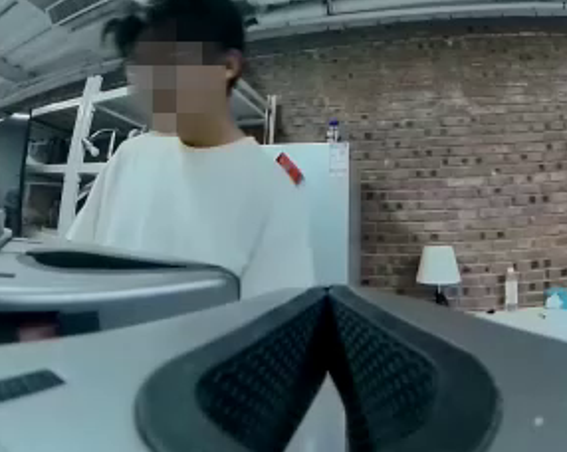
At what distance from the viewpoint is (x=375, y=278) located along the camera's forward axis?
1586 mm

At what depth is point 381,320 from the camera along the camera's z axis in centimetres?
8.4

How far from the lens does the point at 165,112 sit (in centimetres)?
45.8

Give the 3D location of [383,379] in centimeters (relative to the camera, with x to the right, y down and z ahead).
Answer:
(2.6, 4.4, 8.0)

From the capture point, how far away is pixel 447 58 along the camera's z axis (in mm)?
1408

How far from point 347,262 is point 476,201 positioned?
87.8 centimetres

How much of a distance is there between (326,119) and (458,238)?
3.336 ft

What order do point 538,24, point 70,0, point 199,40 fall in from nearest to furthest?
point 199,40 < point 538,24 < point 70,0

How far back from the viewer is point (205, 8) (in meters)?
0.370

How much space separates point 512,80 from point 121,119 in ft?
7.965

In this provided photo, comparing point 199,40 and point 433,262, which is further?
point 433,262

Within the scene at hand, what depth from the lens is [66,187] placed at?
1586 millimetres

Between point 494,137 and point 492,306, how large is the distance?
0.908m

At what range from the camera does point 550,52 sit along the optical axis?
115.4 centimetres

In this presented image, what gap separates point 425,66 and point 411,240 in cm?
103.6

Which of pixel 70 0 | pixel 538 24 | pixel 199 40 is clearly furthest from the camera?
pixel 70 0

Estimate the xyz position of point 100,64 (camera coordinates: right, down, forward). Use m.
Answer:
(-1.805, -1.401, 2.400)

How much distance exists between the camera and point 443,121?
143.5cm

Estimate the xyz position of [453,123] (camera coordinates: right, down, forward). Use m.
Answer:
(0.936, -0.532, 1.416)

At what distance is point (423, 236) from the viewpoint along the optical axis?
4.899 ft

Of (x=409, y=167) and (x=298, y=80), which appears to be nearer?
(x=409, y=167)

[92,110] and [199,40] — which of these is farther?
[92,110]

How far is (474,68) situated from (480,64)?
1.94 inches
